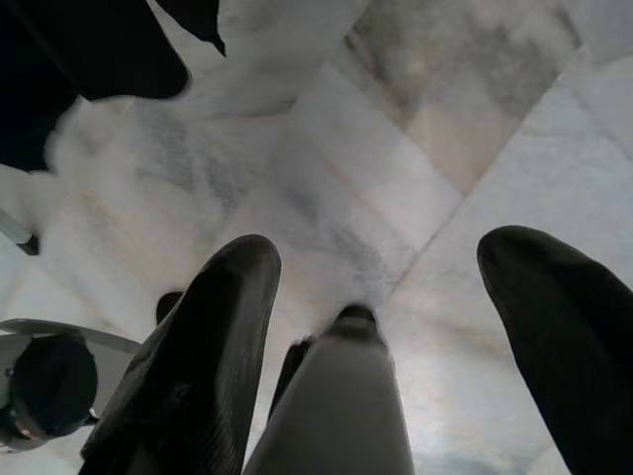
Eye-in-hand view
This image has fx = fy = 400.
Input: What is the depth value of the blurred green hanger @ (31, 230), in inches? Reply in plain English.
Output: The camera can't see the blurred green hanger from here.
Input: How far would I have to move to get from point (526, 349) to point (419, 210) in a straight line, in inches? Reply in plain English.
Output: Estimated: 20.8 in.
